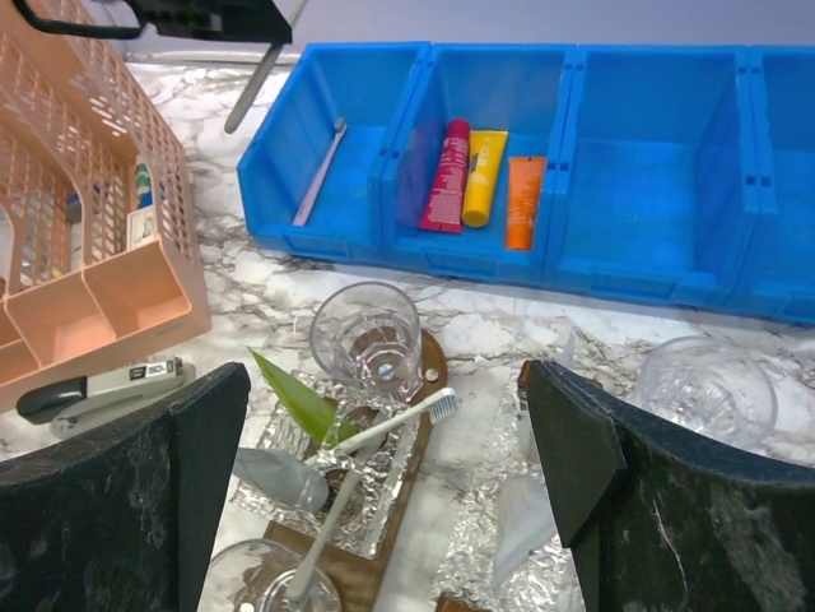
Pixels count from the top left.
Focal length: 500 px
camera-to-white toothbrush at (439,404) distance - 294 millimeters
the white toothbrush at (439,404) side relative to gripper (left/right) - Right
